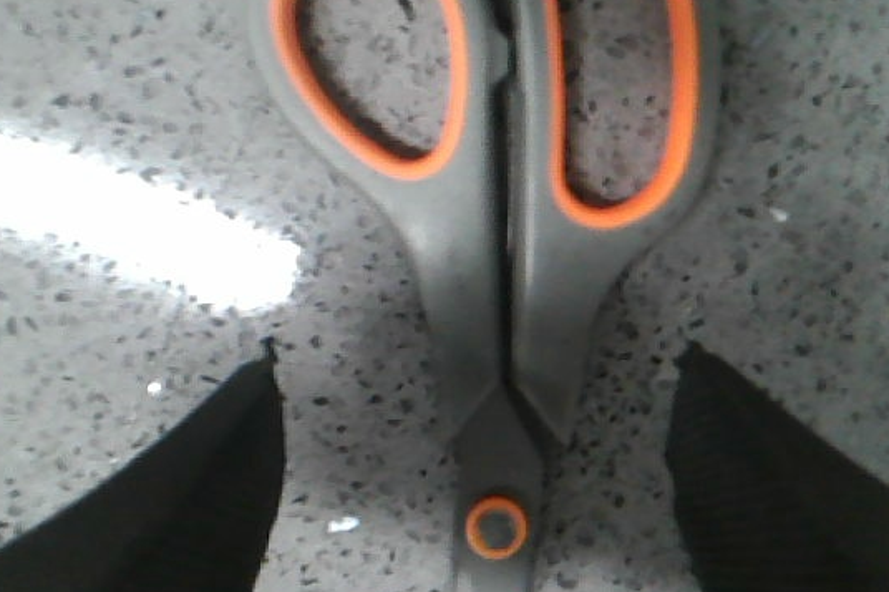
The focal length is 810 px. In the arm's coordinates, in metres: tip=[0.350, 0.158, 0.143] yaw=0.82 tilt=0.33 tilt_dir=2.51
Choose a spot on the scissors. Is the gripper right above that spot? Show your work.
Scissors: at (516, 274)
Where the gripper would land: (495, 384)
Error right in the picture: about 0.003 m
Error up in the picture: about 0.018 m
Picture right, in the arm's axes = (cos(yaw), sin(yaw)) = (cos(0.82), sin(0.82)) = (0.682, 0.731)
Picture up, in the arm's axes = (-sin(yaw), cos(yaw)) = (-0.731, 0.682)
Move = error right * picture right + error up * picture up = 0.003 * (0.682, 0.731) + 0.018 * (-0.731, 0.682) = (-0.011, 0.014) m
Target = tip + move = (0.350, 0.158) + (-0.011, 0.014) = (0.339, 0.172) m
Length of the move = sqrt((-0.011)^2 + 0.014^2) = 0.018 m
Lined up (within 0.02 m)? 0.018 < 0.02, so yes
